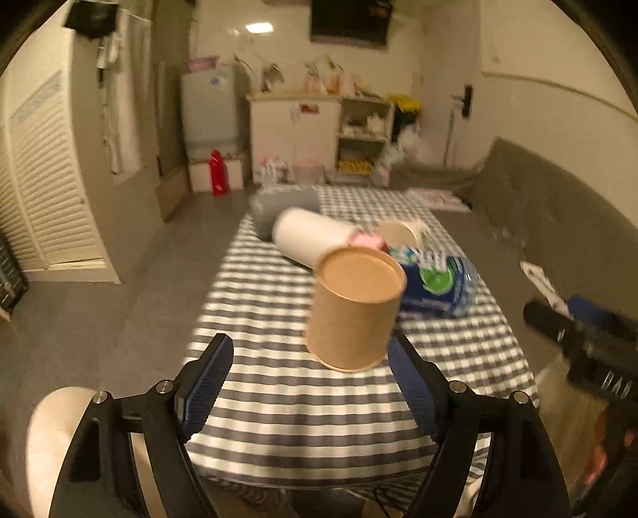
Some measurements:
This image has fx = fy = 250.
Input: Where along the depth axis is the brown paper cup at x=352, y=314, counting from the camera in centimeters? Round it. Format: JSON
Output: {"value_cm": 17}
Input: Which is nearer in depth, the checkered tablecloth at x=303, y=398 or the white-and-pink cup at x=314, y=237? Format: JSON
Output: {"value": "checkered tablecloth"}
Input: Which one is closer up, the blue plastic bottle at x=436, y=284 or the surface at x=520, y=277? Format: JSON
Output: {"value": "blue plastic bottle at x=436, y=284"}
Input: Which of the surface at x=440, y=173 and the surface at x=319, y=469 is the camera farther from? Format: JSON
Output: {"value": "surface at x=440, y=173"}
Input: What distance is the surface at x=474, y=129 from the camera at in centimeters? Round it. Format: JSON
Output: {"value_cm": 111}
